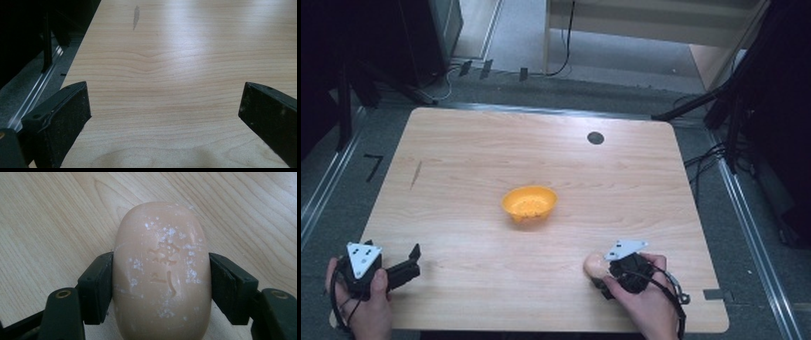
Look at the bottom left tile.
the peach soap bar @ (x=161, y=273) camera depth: 7.0 centimeters
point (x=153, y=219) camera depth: 8.0 centimeters
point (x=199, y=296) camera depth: 7.1 centimeters
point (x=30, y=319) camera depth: 6.2 centimeters
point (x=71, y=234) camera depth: 11.3 centimeters
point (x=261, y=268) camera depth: 10.9 centimeters
